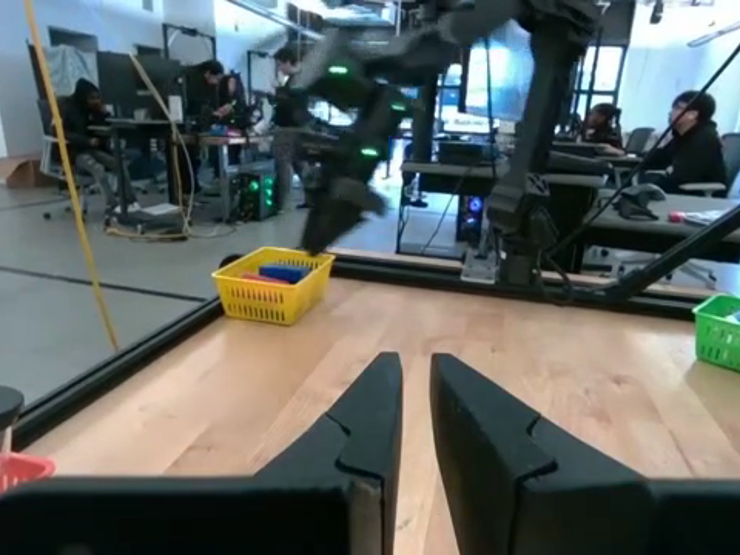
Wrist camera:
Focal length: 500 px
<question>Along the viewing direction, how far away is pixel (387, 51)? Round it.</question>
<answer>54 cm from the camera.</answer>
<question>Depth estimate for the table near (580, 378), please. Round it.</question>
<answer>Maybe 51 cm.</answer>
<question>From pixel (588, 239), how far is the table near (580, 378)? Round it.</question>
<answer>Close to 61 cm.</answer>
